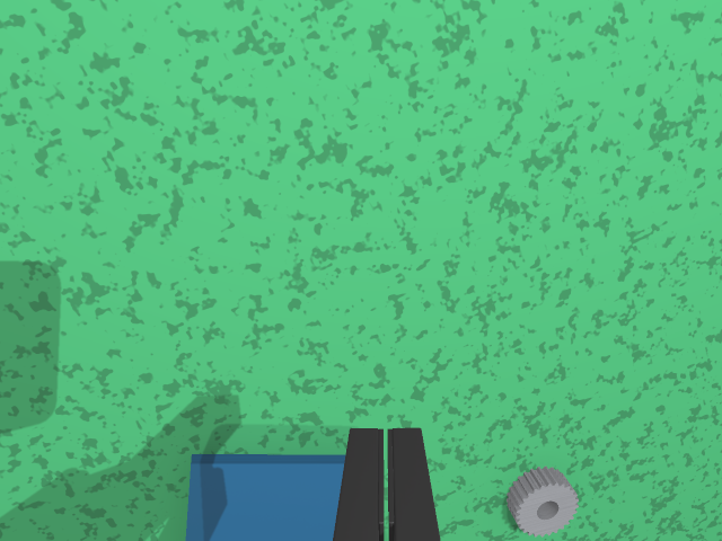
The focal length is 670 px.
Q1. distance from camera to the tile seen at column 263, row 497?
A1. 11.0 inches

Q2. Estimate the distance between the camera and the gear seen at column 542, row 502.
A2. 11.8 inches

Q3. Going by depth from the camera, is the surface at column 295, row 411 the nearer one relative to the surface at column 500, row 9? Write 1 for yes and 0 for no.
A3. 0

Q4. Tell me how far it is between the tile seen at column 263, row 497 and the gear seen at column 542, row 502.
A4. 4.9 inches

